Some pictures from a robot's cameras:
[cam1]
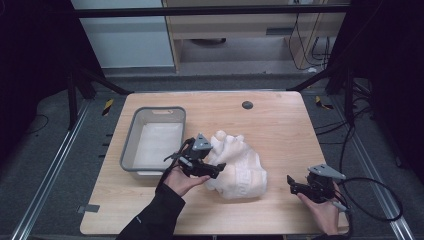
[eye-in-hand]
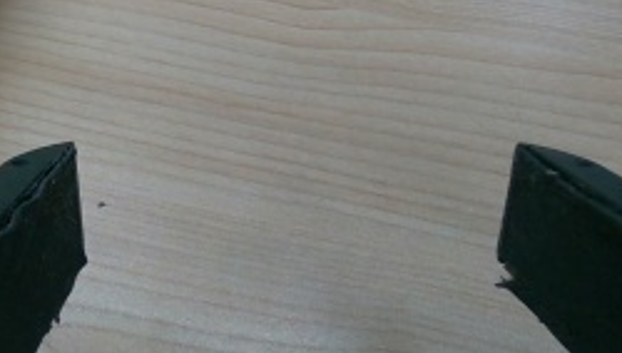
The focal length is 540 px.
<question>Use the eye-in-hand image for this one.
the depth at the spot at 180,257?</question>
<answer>0.137 m.</answer>
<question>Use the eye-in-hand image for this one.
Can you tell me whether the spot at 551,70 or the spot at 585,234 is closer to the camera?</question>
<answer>The spot at 585,234.</answer>
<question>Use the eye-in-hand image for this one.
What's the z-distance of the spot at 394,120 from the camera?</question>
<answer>0.166 m.</answer>
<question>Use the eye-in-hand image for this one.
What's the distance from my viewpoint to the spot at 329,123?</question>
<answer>0.163 m.</answer>
